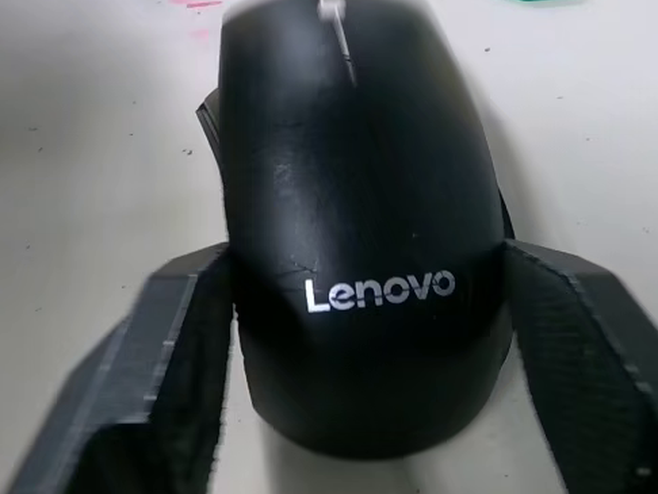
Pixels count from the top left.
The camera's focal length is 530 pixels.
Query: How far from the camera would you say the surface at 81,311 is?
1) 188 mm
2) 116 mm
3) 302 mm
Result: 2
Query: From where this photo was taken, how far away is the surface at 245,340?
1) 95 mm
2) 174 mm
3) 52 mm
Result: 1
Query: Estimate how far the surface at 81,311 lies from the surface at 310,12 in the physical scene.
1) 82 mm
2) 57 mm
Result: 1
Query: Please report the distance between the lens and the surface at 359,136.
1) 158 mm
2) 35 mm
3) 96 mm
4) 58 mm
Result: 3
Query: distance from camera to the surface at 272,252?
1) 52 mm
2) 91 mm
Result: 2
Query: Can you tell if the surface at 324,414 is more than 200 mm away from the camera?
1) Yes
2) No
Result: 2
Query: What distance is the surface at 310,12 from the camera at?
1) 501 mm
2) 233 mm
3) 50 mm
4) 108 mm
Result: 4
